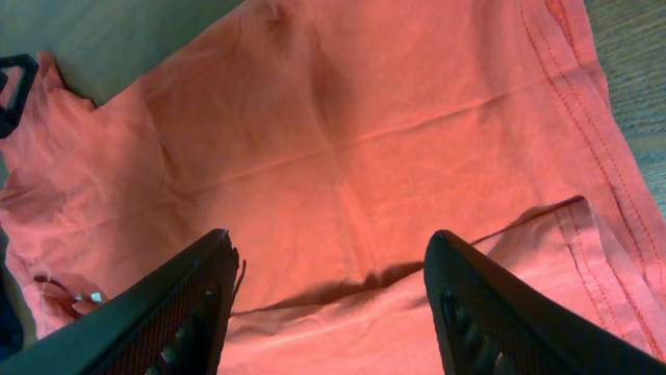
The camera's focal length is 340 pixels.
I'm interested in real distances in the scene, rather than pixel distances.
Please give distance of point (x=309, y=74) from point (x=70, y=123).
0.294 metres.
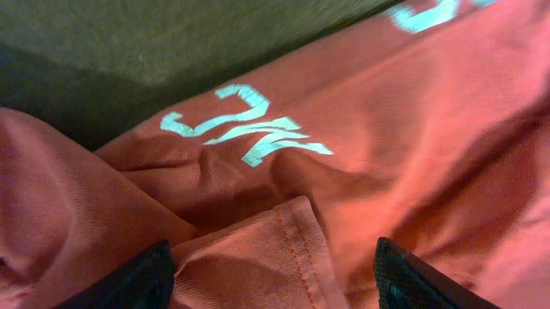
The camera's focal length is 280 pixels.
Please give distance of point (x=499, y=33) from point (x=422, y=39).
0.041 metres.
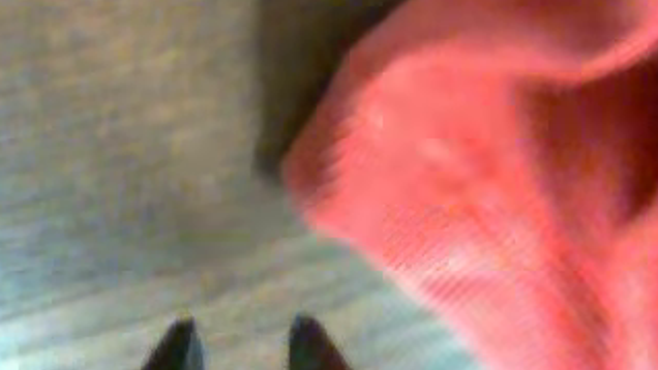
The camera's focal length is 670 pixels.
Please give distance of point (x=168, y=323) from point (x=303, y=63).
0.046 metres.
